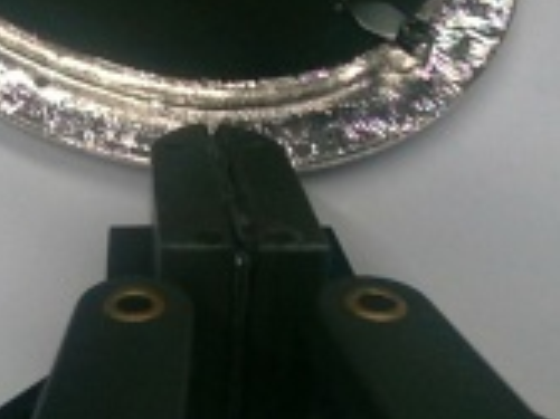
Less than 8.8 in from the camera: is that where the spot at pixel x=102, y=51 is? yes
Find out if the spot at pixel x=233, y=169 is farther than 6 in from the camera no
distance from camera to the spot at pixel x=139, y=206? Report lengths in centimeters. roughly 10.5 cm
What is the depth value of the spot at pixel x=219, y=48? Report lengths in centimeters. roughly 10.6 cm
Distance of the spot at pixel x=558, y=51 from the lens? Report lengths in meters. roughly 0.138 m
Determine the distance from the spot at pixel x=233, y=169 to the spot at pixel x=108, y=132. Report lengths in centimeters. roughly 2.3 cm
